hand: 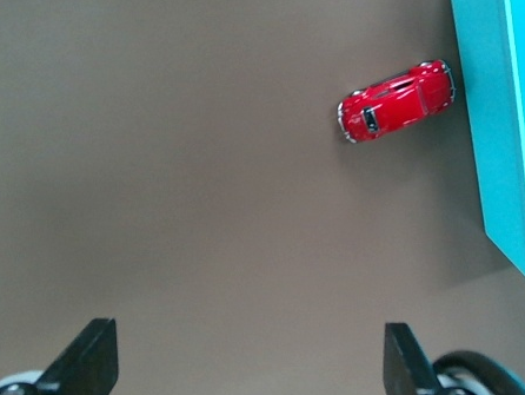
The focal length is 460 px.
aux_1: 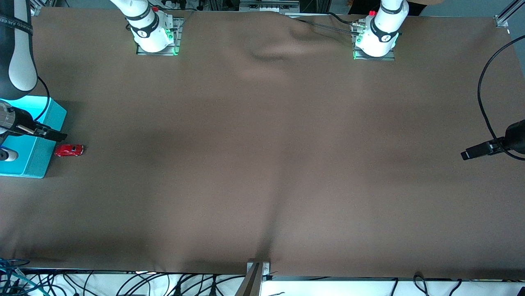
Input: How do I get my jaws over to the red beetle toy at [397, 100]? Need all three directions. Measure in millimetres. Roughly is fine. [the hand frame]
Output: 112 millimeters right, 88 millimeters up, 246 millimeters forward.
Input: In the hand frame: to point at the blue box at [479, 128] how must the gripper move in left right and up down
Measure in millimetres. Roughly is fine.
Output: 193 millimeters right, 63 millimeters up.
